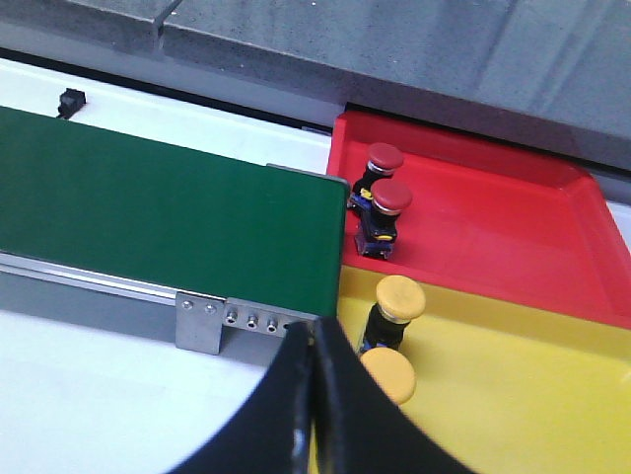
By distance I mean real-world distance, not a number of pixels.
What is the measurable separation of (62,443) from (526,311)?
373 mm

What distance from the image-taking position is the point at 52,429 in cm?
31.9

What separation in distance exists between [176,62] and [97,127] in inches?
7.02

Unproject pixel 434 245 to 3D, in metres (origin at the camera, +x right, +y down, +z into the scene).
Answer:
(0.127, 0.021, 0.507)

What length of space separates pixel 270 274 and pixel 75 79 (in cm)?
41.2

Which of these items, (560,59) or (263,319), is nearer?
(263,319)

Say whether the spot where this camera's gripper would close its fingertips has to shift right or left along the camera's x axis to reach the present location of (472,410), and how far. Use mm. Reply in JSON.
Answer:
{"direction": "right", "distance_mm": 122}

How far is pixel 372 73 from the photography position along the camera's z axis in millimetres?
548

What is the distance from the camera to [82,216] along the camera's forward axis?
0.35 m

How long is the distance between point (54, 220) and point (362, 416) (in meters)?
0.34

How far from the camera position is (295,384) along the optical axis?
85mm

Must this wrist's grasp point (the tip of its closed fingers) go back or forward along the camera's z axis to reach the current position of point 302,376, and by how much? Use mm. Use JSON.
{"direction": "back", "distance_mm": 29}

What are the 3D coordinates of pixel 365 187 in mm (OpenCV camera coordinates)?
(53, -39, 487)

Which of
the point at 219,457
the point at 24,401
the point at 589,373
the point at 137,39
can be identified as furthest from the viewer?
the point at 137,39

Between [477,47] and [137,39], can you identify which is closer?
[137,39]

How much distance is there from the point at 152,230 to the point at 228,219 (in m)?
0.06

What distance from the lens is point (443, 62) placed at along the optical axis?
0.60 m

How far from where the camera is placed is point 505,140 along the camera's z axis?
0.60m

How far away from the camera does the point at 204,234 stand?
0.37 metres

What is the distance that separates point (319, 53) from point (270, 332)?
34.8 cm

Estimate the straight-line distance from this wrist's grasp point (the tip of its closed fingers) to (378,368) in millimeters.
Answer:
205

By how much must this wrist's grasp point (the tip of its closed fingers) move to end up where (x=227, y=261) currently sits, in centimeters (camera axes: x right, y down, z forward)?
(-6.5, -0.6, 23.6)

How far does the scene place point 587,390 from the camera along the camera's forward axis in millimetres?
414

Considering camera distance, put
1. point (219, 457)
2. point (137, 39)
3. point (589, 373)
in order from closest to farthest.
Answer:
point (219, 457)
point (589, 373)
point (137, 39)

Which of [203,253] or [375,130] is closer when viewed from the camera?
[203,253]

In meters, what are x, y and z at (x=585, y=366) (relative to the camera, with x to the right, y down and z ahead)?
(0.240, 0.124, 0.431)

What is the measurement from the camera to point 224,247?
1.184 feet
